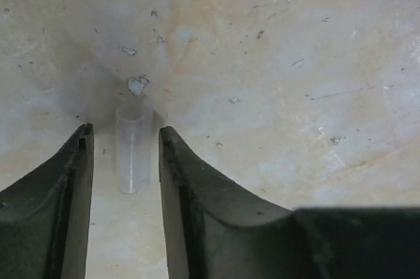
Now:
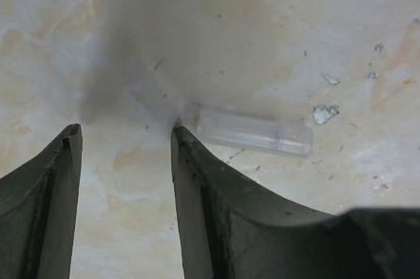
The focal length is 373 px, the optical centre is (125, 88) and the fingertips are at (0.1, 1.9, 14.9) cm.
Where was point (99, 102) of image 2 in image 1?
out of view
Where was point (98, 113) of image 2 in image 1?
out of view
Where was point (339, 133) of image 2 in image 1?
[158, 100]
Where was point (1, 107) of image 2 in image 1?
out of view
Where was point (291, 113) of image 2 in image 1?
[108, 90]
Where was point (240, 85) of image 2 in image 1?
[53, 72]
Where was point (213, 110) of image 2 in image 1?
[39, 102]
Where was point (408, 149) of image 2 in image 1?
[221, 104]
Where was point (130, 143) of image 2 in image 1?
out of view
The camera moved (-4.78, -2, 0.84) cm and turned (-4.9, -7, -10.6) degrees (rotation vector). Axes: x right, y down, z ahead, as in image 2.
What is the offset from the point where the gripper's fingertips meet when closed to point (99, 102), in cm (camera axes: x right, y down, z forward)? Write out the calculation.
Same point in image 1: out of view, so can't triangulate
Estimated depth ≈ 14.8 cm
Right of the camera = (x - centre x) × depth / focal length = (99 - 125) × 14.8 / 373 = -1.0 cm
Down from the camera = (y - centre y) × depth / focal length = (102 - 88) × 14.8 / 373 = 0.6 cm
From the fingertips = (right, down, depth) - fingertips = (-1.0, 0.6, 14.8) - (0.1, 1.9, 14.9) = (-1.1, -1.3, -0.1) cm
Between the fingers? maybe
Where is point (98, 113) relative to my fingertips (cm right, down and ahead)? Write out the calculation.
Same point in image 1: out of view, so can't triangulate
Estimated depth ≈ 15.2 cm
Right of the camera = (x - centre x) × depth / focal length = (98 - 125) × 15.2 / 373 = -1.1 cm
Down from the camera = (y - centre y) × depth / focal length = (113 - 88) × 15.2 / 373 = 1.0 cm
From the fingertips = (right, down, depth) - fingertips = (-1.1, 1.0, 15.2) - (0.1, 1.9, 14.9) = (-1.2, -0.9, 0.3) cm
Between the fingers? maybe
